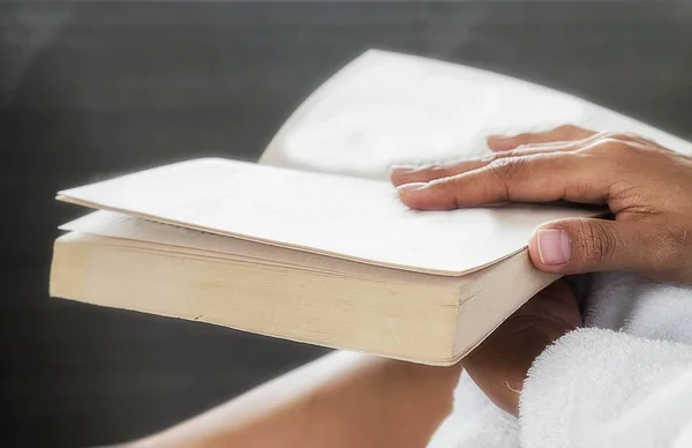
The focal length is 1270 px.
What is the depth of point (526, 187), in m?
0.52
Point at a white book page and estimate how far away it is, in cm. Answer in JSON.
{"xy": [321, 215], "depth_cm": 48.9}
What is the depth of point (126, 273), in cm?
47.9
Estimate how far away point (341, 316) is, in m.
0.44
